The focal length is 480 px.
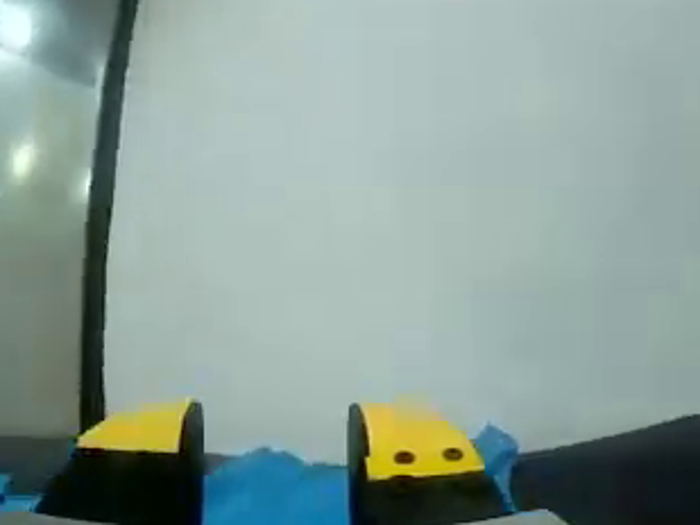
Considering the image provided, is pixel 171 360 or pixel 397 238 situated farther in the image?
pixel 171 360

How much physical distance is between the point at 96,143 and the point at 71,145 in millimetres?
87

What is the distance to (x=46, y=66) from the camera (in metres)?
1.074

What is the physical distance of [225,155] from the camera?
38.17 inches

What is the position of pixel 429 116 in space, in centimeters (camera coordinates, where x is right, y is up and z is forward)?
(13.1, 22.9, 73.3)

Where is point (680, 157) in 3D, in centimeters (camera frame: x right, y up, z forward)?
(45.1, 11.6, 52.1)

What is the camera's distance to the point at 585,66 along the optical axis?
603 millimetres

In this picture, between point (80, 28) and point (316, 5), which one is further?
point (80, 28)

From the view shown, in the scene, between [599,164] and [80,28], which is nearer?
[599,164]

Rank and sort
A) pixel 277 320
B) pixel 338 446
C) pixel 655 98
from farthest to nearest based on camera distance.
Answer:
pixel 277 320
pixel 338 446
pixel 655 98

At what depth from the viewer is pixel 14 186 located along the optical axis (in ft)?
3.177

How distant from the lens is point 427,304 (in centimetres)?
69.6

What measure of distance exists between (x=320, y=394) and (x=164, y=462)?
27.91 inches

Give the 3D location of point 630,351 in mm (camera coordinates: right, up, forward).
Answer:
(363, -128, 536)

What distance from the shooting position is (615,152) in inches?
22.59

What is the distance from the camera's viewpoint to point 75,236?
1.115 metres

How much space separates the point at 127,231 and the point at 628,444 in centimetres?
114.2

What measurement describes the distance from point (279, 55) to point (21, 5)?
0.857 m

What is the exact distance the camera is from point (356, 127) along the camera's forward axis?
80.3 centimetres

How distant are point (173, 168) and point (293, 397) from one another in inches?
24.21

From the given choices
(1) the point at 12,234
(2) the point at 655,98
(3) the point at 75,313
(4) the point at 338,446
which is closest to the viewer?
(2) the point at 655,98

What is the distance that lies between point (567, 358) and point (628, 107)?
348 mm

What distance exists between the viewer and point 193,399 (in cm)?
90.9
